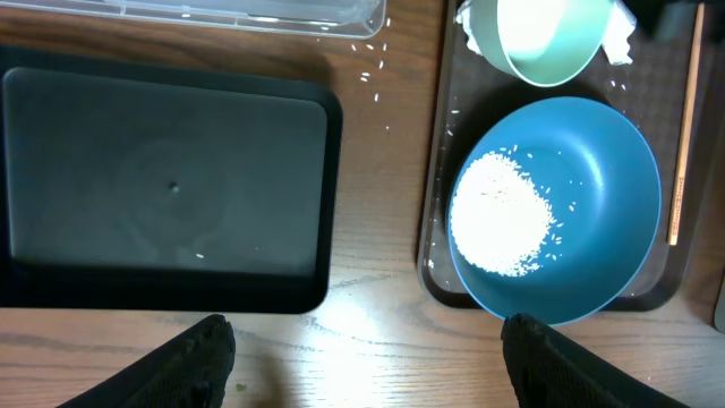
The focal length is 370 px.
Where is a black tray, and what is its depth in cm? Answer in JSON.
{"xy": [167, 200], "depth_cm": 30.4}
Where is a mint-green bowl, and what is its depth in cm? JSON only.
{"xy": [537, 37], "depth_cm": 32.7}
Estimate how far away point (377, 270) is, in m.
0.35
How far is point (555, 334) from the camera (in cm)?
7.8
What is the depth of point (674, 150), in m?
0.37
